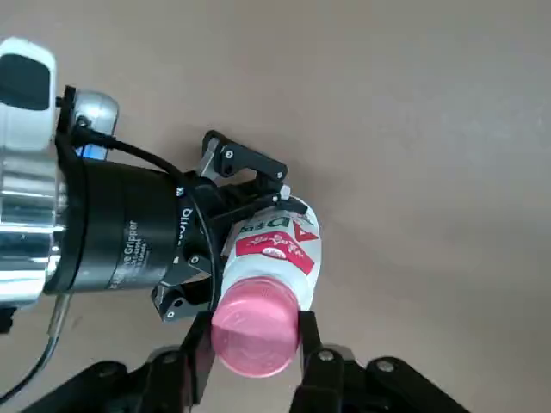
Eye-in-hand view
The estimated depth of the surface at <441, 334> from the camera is 13.8in.
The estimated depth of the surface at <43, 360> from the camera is 8.6in.
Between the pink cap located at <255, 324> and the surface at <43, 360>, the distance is 6.9in.
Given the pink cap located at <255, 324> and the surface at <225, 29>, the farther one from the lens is the surface at <225, 29>.
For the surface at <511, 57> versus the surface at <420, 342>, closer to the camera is the surface at <511, 57>.
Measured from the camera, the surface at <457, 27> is 11.6in away.
